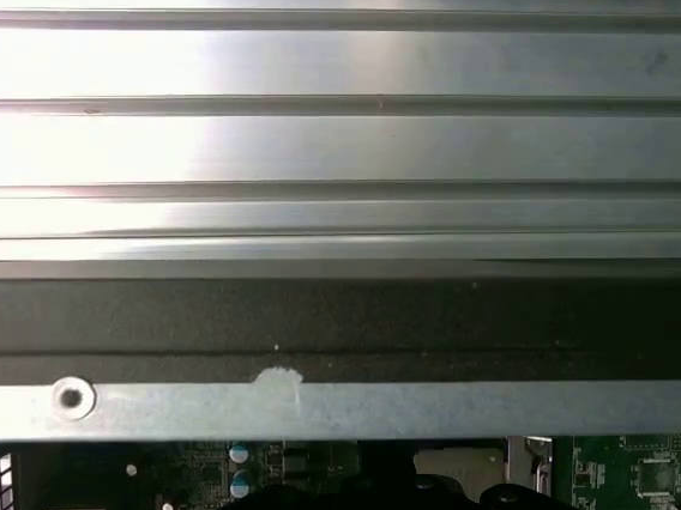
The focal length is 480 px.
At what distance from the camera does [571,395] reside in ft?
0.177

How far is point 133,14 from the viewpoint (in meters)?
0.227

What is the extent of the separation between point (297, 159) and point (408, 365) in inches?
7.54

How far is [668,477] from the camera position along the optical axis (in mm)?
208

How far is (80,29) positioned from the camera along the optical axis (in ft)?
0.744

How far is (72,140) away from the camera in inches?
9.10

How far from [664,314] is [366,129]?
0.193 m

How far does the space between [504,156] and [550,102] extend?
35 mm

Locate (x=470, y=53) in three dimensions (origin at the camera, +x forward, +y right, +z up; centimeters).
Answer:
(23.0, 6.3, 9.8)

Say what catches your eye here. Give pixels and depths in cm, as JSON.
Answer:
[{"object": "case wall", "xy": [357, 317], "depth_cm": 5.4}, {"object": "counter slats", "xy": [357, 144], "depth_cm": 23.4}]

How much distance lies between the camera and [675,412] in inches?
2.14

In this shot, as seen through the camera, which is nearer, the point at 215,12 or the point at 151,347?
the point at 151,347

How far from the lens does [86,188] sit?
23.3cm

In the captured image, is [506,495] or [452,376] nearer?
[452,376]

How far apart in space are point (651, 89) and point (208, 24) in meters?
0.218

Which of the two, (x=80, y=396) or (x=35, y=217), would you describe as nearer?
(x=80, y=396)

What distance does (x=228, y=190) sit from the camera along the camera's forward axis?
234 millimetres

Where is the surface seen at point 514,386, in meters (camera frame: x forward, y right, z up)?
(0.054, 0.020, -0.015)
